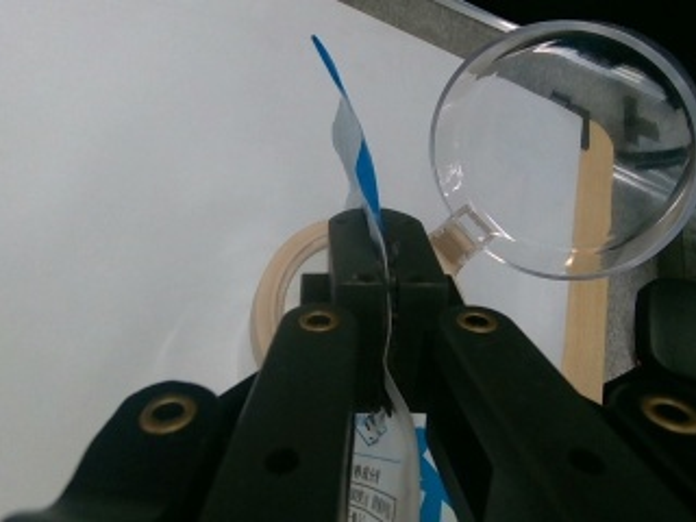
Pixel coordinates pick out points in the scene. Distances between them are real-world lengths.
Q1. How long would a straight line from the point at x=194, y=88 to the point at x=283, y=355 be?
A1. Best guess: 27.0 centimeters.

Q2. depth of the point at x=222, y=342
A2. 24.1 centimeters, roughly.

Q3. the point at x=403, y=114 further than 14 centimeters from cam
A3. yes

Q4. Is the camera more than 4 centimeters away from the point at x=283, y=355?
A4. yes

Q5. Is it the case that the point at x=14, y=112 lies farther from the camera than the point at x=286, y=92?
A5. no

